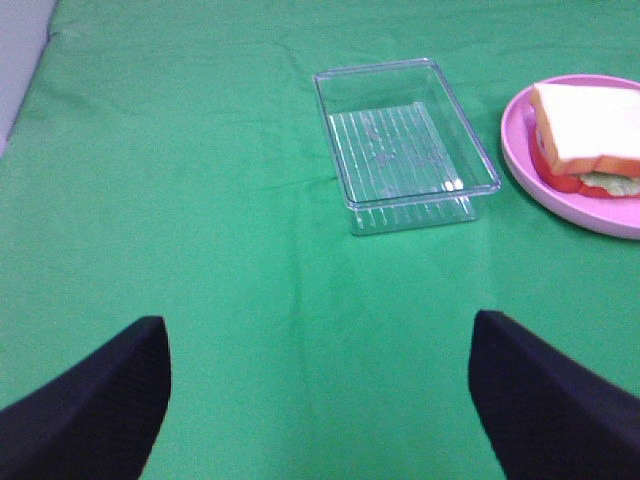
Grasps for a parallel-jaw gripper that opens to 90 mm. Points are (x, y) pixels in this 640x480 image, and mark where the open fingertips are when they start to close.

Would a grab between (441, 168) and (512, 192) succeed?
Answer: Yes

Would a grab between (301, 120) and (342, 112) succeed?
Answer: No

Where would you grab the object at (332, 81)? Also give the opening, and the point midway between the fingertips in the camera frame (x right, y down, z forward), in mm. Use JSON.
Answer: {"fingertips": [[310, 144], [343, 140]], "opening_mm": 34, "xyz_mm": [9, -76, 497]}

